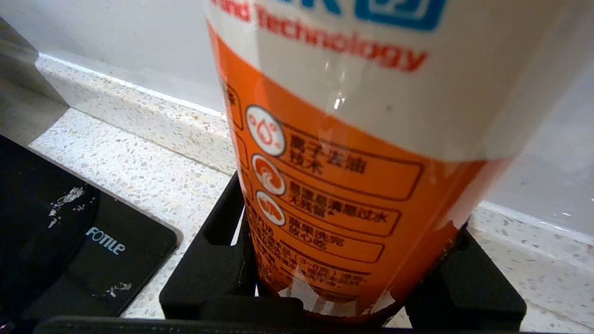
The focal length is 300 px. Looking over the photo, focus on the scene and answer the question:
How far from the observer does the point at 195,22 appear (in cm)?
16.3

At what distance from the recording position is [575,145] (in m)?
0.115

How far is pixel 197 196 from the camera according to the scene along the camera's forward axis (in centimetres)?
21.0

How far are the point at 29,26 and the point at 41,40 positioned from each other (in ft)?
0.039

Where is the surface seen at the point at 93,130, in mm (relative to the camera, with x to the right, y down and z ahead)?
(-183, -36, 268)

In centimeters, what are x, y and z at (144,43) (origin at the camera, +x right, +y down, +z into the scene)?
(-10.0, -8.3, 19.4)

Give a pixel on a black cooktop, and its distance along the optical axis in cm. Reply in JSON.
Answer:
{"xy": [69, 232], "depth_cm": 19.2}

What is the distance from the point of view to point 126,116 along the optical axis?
0.243 m

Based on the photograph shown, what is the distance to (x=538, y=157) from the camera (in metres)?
0.124

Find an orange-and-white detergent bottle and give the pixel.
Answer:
(353,116)

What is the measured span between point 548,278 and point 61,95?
1.282 feet

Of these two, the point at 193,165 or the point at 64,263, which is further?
the point at 193,165

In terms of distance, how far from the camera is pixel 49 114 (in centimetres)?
29.0

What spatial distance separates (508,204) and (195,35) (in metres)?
0.189

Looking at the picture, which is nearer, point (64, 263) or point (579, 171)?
point (579, 171)

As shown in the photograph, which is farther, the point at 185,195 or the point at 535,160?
the point at 185,195

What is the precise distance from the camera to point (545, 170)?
126 mm

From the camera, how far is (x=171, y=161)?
0.771 ft

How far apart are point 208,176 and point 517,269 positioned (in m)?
0.194
